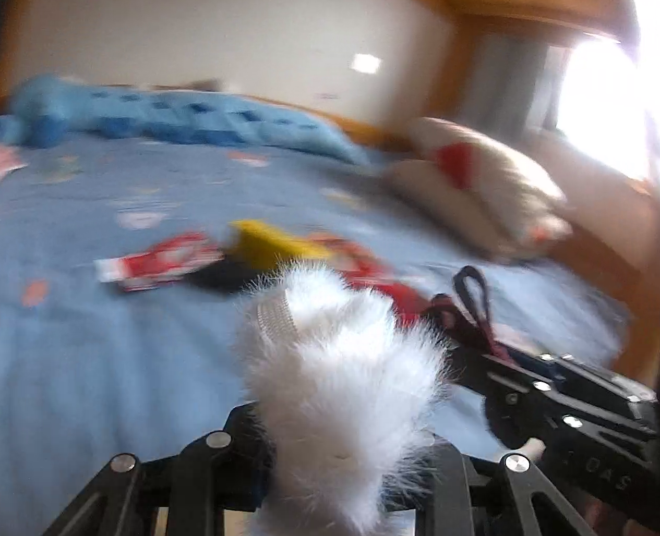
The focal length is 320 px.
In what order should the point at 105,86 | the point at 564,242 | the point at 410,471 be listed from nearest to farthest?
the point at 410,471 → the point at 105,86 → the point at 564,242

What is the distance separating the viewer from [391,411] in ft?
0.225

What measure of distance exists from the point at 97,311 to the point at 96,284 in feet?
0.147

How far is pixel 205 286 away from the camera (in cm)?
32.5

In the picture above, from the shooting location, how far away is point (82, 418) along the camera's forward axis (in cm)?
15.6

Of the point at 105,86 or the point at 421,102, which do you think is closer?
the point at 105,86

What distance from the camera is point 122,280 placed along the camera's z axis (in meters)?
0.291

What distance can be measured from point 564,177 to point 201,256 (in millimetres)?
1330

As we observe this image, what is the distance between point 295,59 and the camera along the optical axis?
3.788 feet

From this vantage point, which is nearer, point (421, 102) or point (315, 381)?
point (315, 381)

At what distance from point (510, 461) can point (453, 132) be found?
3.343ft

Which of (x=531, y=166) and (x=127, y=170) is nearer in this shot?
(x=127, y=170)

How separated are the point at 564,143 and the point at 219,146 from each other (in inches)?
52.92

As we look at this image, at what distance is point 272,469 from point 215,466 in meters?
0.014

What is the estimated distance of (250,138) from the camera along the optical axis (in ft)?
3.479

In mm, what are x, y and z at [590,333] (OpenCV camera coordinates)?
(602, 131, 547)

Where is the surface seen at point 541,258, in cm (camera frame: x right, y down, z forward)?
(70.9, -4.8, 90.9)

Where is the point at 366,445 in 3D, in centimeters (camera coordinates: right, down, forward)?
(0.8, 3.8, 6.2)

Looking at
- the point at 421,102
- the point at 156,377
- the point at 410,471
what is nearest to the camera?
the point at 410,471

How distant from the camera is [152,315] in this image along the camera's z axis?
0.864 ft

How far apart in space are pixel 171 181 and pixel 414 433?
2.190ft

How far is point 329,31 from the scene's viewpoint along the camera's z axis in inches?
44.75

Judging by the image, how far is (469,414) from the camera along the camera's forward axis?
290mm
